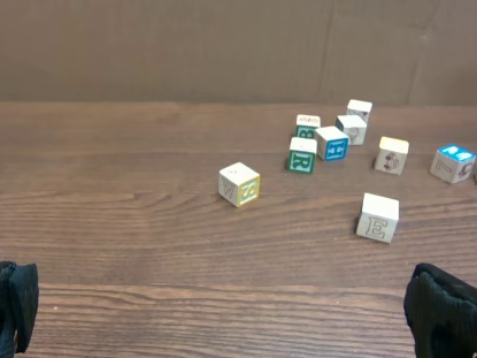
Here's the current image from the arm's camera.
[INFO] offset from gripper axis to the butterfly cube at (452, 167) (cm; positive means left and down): -27.3, 12.5
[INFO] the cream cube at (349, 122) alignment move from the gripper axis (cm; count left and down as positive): -18.7, 10.9
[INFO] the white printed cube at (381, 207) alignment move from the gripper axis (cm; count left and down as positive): -15.8, 12.1
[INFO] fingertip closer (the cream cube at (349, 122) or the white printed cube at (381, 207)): white printed cube
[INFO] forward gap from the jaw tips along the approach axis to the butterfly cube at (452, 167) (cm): 29.3
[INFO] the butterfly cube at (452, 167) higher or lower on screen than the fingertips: higher
